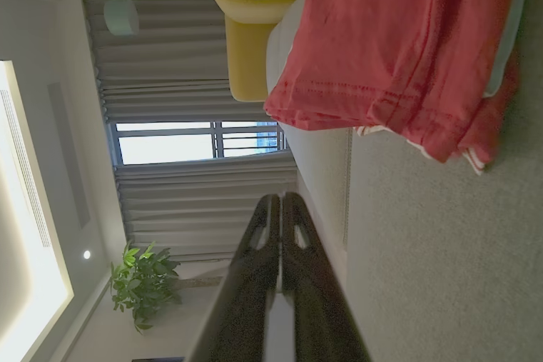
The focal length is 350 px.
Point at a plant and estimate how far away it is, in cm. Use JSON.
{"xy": [145, 275], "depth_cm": 336.5}
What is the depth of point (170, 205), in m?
4.070
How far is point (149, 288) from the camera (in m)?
3.369
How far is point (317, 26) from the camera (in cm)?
20.4
